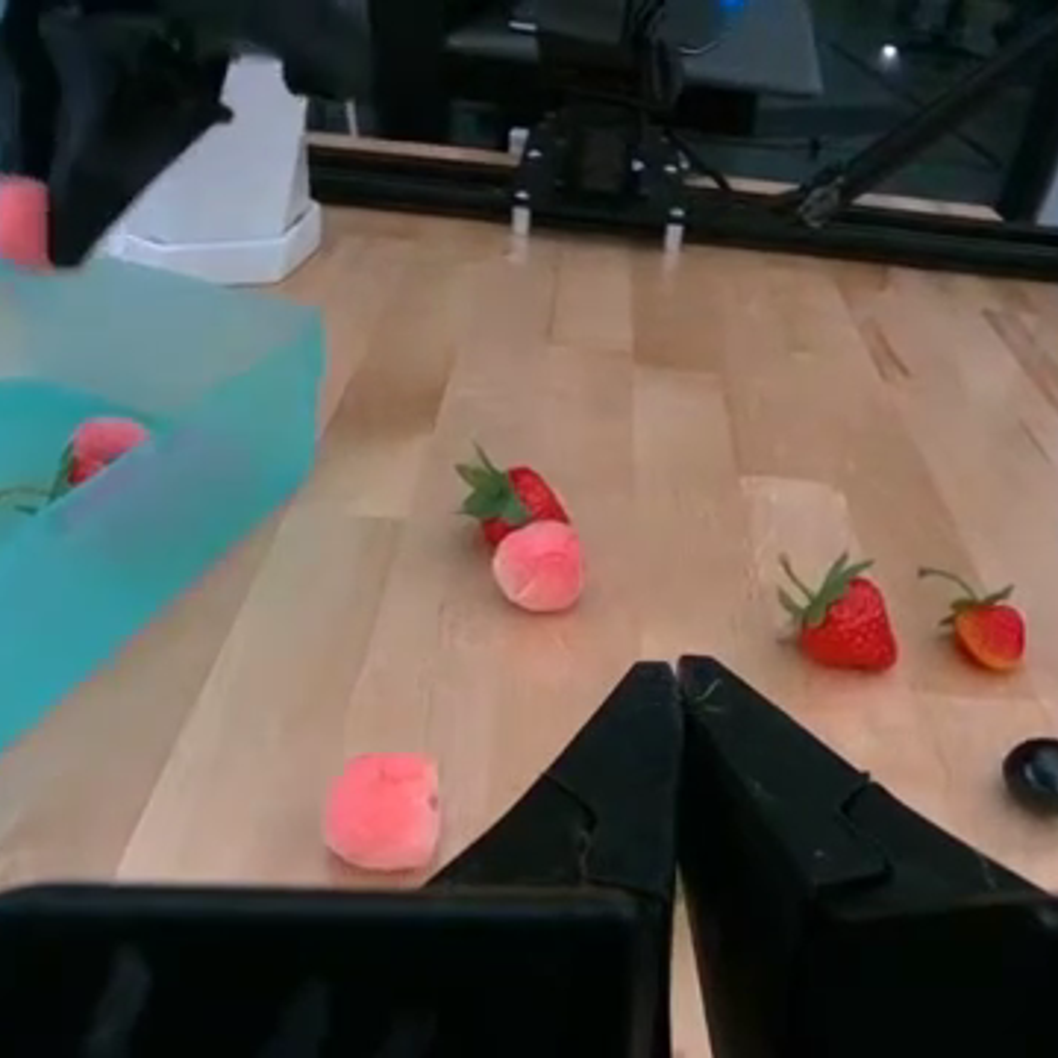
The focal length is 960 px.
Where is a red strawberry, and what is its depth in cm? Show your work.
Pixel: (844, 627)
Edge pixels: (837, 559), (837, 665)
Span in pixels = 665 - 559 = 106 px
Actual span: about 3.9 cm
Depth = focal length * actual span / span in pixels = 960 * 3.9 / 106 = 35.3 cm
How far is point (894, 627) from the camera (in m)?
0.362
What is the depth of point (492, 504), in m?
0.364
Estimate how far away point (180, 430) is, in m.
0.301
